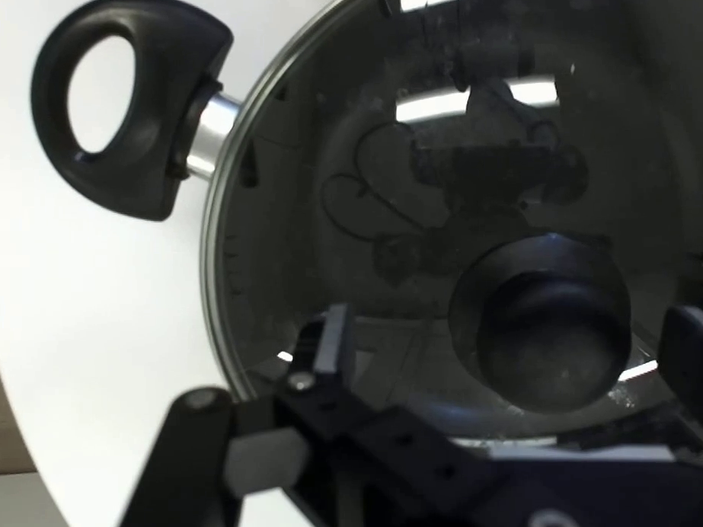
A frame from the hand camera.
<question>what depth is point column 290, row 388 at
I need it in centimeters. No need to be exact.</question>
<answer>around 11 cm</answer>
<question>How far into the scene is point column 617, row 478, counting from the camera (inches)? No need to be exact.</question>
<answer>around 3 in</answer>
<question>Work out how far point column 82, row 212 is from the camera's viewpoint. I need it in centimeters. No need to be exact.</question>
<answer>around 35 cm</answer>
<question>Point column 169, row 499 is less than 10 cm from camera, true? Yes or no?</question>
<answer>yes</answer>
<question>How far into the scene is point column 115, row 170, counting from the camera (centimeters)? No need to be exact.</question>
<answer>around 23 cm</answer>
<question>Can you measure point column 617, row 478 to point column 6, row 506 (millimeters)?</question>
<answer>around 1456 mm</answer>
